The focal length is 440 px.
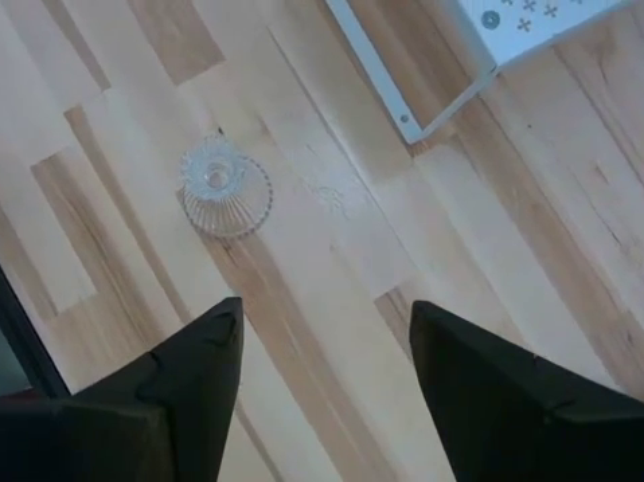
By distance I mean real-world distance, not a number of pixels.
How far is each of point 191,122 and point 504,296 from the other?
286 mm

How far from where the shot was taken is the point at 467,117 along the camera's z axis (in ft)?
1.21

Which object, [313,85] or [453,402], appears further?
[313,85]

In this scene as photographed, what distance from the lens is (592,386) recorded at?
2.64 inches

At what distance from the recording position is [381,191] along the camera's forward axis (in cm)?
35.3

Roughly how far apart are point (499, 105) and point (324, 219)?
17.7 centimetres

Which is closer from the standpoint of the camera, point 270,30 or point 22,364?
point 22,364

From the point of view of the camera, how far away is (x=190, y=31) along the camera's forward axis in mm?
349

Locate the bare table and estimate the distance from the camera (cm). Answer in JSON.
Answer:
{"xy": [502, 269], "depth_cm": 35.8}

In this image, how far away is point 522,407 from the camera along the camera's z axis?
65 mm

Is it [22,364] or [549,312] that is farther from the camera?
[549,312]

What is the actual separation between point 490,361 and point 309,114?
0.31 metres

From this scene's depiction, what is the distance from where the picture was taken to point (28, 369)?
30.6 cm

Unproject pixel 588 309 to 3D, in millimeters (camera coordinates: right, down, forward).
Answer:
(212, 55, 363)

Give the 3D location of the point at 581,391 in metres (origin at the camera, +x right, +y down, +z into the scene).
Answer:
(0.037, 0.022, 0.065)

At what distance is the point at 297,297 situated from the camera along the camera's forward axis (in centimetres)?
33.7

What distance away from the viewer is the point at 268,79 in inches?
13.87

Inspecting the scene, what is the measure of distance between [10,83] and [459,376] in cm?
40.0
